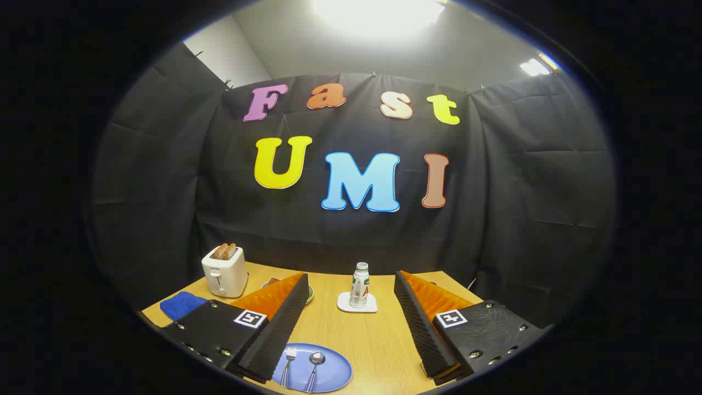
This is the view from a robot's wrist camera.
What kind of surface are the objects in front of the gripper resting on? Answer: A light wooden table
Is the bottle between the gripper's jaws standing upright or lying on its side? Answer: Standing upright
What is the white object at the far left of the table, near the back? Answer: It is a toaster.
Tell me the distance between the white toaster seen at column 224, row 271 and point column 233, row 265. Answer: 51 millimeters.
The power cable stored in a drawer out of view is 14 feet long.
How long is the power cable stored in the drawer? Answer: 14 feet
